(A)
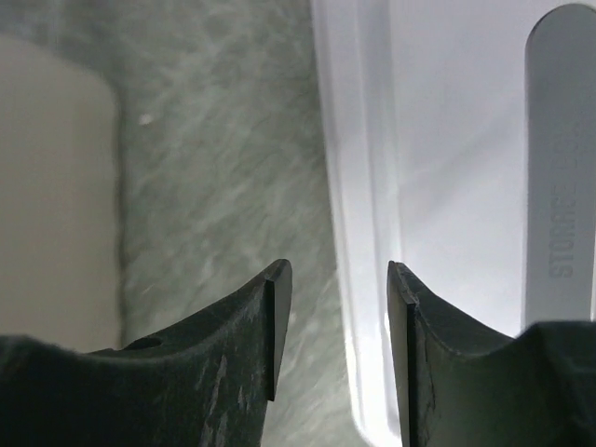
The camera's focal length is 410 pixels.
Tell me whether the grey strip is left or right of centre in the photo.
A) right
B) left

A)

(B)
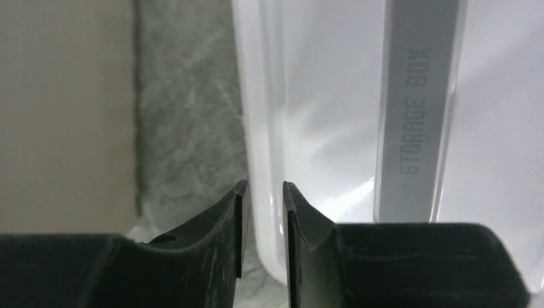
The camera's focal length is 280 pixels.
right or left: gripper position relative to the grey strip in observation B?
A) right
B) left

B)

